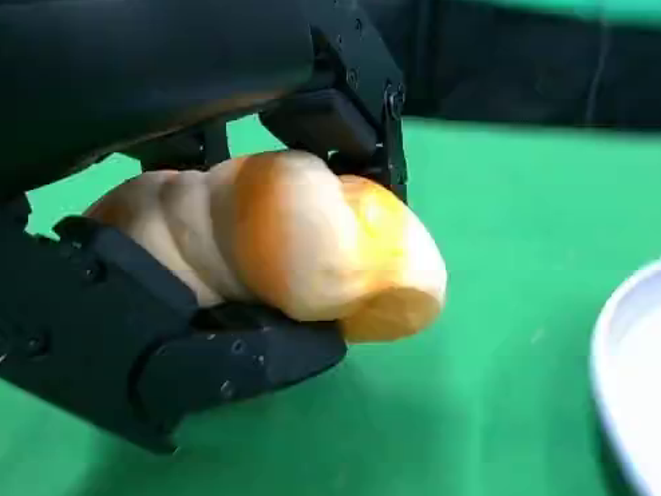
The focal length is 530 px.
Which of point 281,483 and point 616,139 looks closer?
point 281,483

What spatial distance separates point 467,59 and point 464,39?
2.7 cm

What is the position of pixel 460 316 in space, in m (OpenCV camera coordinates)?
(0.055, 0.029, 0.223)

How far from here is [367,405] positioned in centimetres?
17.9

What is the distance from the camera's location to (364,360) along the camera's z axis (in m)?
0.199

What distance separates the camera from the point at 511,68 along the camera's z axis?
0.711 metres

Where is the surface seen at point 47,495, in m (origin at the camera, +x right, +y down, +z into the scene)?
(-0.080, 0.070, 0.148)

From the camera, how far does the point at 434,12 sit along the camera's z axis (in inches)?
27.89

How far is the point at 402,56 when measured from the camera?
760 mm

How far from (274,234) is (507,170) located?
12.26 inches

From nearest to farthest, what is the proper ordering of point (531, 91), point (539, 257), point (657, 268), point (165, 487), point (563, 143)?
point (165, 487)
point (657, 268)
point (539, 257)
point (563, 143)
point (531, 91)

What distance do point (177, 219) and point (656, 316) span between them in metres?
0.179

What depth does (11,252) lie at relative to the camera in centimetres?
7.3

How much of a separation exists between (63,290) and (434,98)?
0.741 m

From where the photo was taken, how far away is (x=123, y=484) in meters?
0.152

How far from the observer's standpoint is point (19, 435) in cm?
16.7

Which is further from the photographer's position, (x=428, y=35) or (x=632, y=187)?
(x=428, y=35)

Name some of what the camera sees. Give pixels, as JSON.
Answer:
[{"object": "roll", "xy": [289, 242]}]
